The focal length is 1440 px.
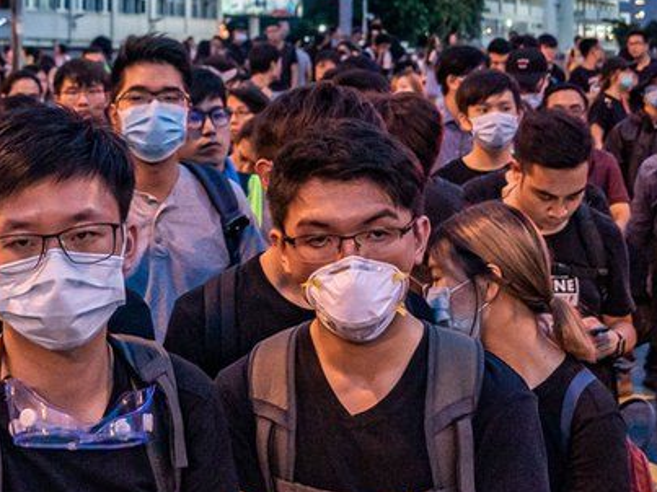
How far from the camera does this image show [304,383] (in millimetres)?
3051

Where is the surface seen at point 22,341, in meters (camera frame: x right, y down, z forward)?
(-0.58, 0.18, 2.70)

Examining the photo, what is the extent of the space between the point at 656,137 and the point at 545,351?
7466 mm

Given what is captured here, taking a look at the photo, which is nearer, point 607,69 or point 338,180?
point 338,180

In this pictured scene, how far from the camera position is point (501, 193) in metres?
6.56

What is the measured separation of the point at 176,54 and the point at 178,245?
0.81m

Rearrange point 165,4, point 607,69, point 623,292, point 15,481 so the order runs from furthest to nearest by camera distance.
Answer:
point 165,4, point 607,69, point 623,292, point 15,481

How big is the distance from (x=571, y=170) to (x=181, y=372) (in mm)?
2994

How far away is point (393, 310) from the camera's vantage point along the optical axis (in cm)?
299

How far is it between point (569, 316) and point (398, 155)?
2.33 ft

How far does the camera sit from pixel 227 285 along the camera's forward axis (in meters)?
3.95

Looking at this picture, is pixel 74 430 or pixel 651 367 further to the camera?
pixel 651 367

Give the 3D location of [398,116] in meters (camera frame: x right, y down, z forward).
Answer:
(0.29, -0.53, 5.94)

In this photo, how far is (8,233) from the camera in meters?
2.68

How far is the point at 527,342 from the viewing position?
3601 millimetres

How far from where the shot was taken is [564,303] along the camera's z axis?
3.65 meters

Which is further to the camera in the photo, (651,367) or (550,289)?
(651,367)

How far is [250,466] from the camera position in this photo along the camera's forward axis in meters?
3.04

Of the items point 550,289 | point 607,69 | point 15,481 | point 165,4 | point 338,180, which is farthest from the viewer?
point 165,4

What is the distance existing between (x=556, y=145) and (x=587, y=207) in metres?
0.46

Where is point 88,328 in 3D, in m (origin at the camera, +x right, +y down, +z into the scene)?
(-0.45, 0.15, 2.66)

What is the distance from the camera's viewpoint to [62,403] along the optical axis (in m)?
2.69

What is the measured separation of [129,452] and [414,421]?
609 mm
